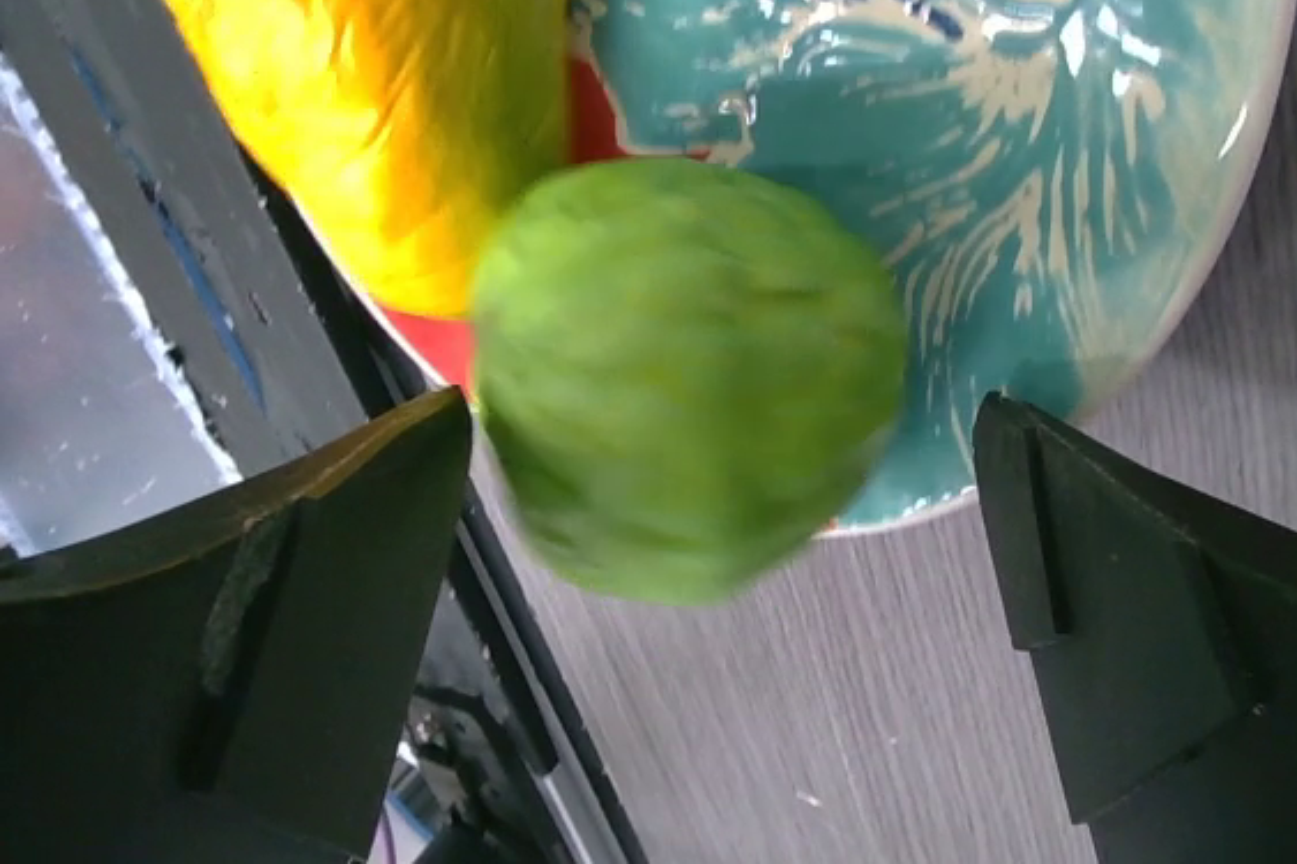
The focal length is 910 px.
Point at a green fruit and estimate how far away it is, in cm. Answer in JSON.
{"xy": [685, 376], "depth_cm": 12.9}
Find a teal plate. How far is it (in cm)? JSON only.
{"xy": [1035, 38], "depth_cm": 13.0}
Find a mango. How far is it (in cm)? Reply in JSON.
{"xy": [355, 12], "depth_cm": 13.3}
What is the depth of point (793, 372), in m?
0.13
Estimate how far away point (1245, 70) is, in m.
0.11
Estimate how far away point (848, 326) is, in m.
0.14
